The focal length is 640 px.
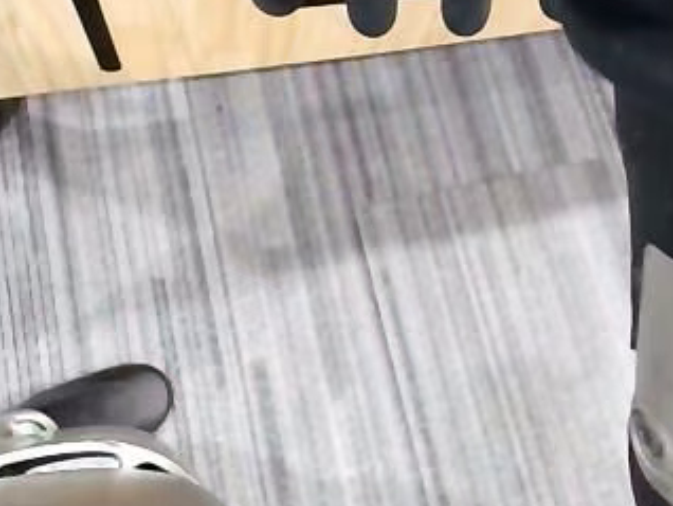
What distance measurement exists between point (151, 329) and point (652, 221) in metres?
0.593

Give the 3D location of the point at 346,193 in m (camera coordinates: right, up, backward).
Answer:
(0.010, 0.061, -0.658)

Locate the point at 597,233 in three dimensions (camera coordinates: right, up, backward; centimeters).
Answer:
(29.2, 2.0, -68.3)

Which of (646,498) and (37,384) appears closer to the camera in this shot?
(646,498)

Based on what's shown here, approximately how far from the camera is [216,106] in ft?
2.196

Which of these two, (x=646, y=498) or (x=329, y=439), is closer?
(x=646, y=498)

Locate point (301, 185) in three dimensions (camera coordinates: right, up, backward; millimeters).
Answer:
(-34, 69, -656)

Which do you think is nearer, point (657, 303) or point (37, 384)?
point (657, 303)

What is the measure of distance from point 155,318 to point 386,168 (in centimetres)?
26.1

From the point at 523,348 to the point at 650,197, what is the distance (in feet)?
1.993

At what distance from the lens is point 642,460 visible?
91mm

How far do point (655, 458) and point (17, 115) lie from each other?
68.6cm

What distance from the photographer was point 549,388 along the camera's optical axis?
64.2cm

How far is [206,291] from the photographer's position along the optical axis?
63.2 centimetres

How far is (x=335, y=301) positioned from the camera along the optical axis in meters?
0.637

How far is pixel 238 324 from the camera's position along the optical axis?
62.7 centimetres

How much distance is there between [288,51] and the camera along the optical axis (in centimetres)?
61.8

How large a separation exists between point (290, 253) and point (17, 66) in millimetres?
277

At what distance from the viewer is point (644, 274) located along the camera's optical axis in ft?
0.245

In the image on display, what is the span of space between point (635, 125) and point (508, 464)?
2.014ft

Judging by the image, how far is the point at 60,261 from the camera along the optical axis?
63.0 cm
